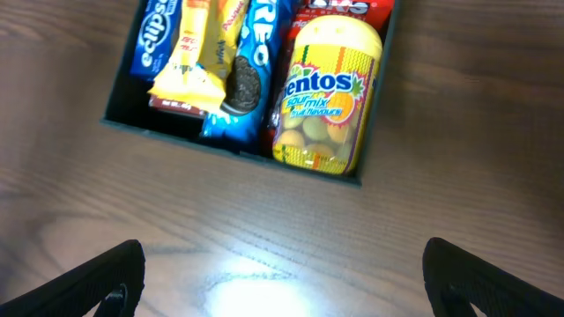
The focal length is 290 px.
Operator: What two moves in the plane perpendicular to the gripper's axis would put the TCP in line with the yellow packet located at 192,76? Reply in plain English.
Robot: To point right at the yellow packet located at 192,76, I need to shift 0.059 m left and 0.041 m up.
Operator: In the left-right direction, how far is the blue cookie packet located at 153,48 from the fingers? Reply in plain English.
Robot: The left-right offset of the blue cookie packet located at 153,48 with respect to the end effector is 0.097 m left.
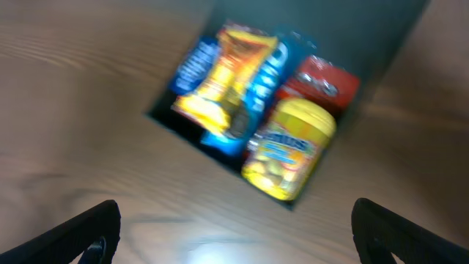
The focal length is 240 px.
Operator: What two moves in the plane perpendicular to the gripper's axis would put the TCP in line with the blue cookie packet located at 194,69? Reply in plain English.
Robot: To point right at the blue cookie packet located at 194,69, I need to shift 0.046 m left and 0.021 m up.
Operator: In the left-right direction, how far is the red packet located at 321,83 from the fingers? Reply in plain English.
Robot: The left-right offset of the red packet located at 321,83 with respect to the end effector is 0.107 m right.
